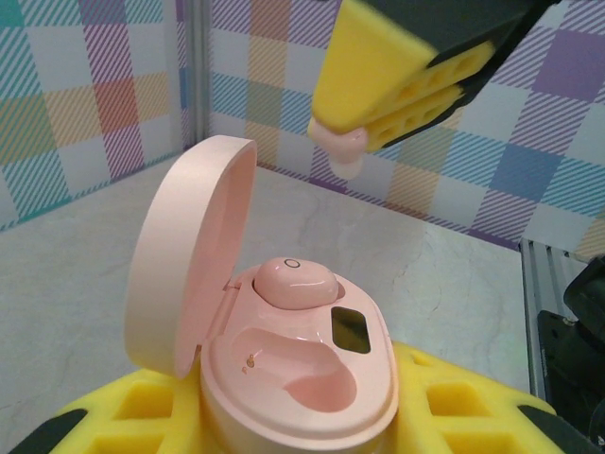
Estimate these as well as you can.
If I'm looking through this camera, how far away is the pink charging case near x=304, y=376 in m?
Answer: about 0.076 meters
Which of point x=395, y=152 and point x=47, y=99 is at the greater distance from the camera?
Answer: point x=395, y=152
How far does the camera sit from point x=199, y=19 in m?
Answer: about 0.761 meters
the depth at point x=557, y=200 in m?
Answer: about 0.642 meters
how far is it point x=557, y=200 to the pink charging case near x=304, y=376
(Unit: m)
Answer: about 0.729 meters
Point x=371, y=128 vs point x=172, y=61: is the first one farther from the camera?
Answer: no
